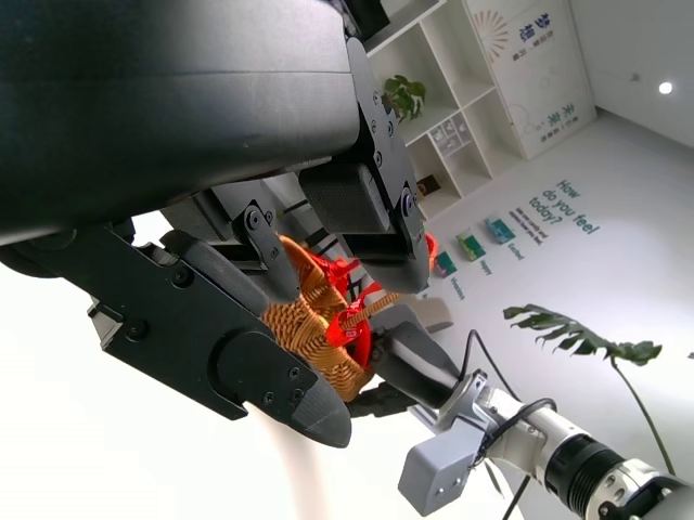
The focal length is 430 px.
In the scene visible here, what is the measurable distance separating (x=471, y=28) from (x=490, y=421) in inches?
139.40

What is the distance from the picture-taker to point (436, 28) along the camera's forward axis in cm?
344.4

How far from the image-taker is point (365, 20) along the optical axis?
10.856 feet

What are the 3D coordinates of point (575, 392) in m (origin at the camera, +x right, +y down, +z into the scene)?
(1.309, 0.784, 2.515)

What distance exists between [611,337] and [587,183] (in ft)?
4.41

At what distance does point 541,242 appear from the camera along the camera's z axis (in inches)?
128.91

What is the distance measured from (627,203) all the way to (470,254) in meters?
1.18

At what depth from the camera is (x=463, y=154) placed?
404.7 centimetres

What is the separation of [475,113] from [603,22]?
110.7 cm

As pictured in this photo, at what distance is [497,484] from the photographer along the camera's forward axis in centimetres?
118.1

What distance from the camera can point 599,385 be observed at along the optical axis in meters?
2.47

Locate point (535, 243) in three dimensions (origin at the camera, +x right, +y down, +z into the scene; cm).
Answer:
(140.0, -12.9, 330.0)

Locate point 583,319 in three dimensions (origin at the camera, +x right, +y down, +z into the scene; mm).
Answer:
(1483, 381, 2747)

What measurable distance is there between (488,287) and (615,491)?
3.09m

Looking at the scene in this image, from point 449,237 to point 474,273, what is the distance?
1.682ft

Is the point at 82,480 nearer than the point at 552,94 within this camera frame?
Yes

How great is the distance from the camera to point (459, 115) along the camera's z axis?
3.77 metres

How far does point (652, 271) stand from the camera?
2.68 meters

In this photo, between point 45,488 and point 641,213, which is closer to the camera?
point 45,488

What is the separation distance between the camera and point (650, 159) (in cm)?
316.3

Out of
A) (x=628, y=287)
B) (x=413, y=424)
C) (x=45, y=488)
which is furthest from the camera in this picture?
(x=628, y=287)

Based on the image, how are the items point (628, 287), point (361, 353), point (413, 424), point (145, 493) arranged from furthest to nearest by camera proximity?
point (628, 287) → point (413, 424) → point (361, 353) → point (145, 493)
